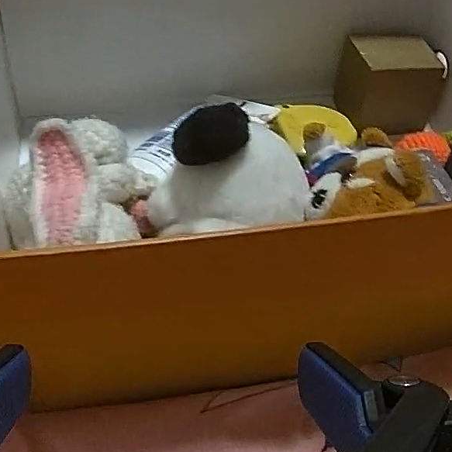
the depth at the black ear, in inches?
~9.4 inches.

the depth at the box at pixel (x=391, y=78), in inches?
~13.5 inches.

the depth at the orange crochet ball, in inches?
~12.2 inches.

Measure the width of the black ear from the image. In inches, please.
~1.3 inches.

